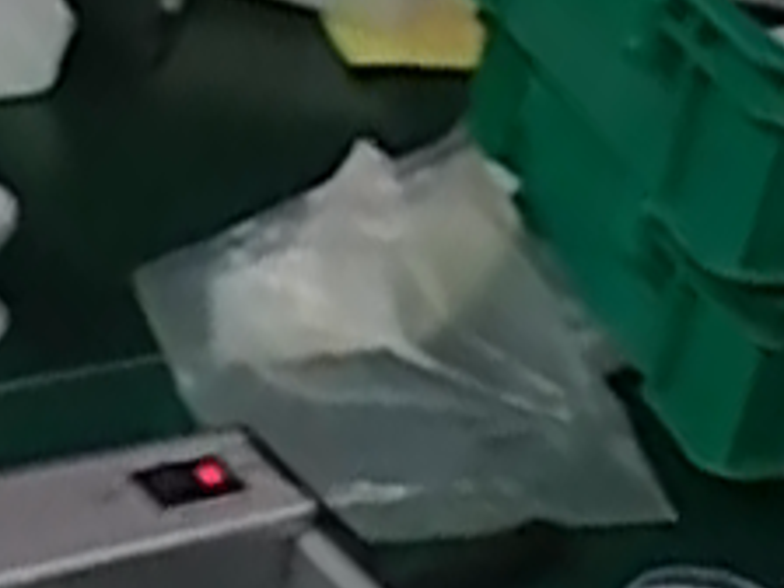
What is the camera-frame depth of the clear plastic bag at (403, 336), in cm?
74.5
